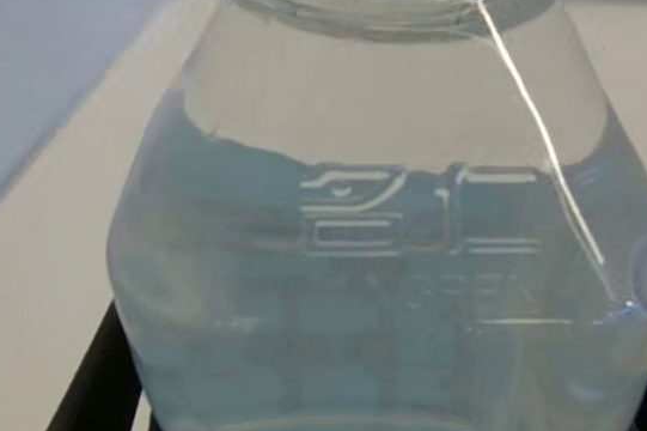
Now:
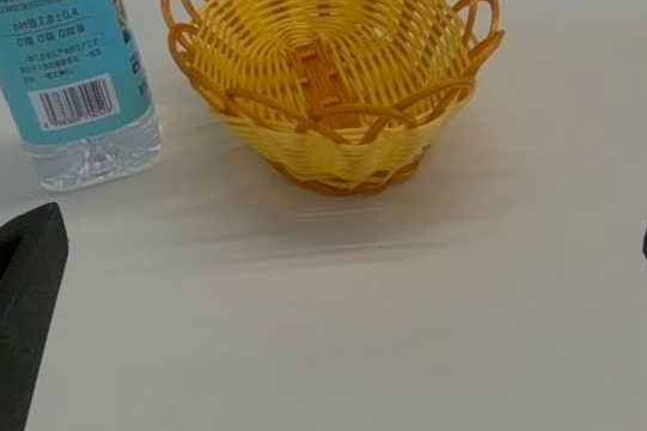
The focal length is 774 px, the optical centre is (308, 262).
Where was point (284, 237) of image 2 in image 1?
out of view
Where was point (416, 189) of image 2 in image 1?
out of view
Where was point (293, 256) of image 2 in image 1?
out of view
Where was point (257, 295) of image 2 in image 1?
out of view
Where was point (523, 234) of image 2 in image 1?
out of view
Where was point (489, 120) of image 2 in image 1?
out of view
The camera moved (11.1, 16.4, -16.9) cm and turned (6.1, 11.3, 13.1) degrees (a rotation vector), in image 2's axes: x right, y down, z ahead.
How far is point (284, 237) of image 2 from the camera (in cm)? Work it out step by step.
Same point in image 1: out of view, so can't triangulate
Depth by eye ≈ 28.6 cm
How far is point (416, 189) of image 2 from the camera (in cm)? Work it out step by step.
Same point in image 1: out of view, so can't triangulate
Depth by eye ≈ 29.8 cm
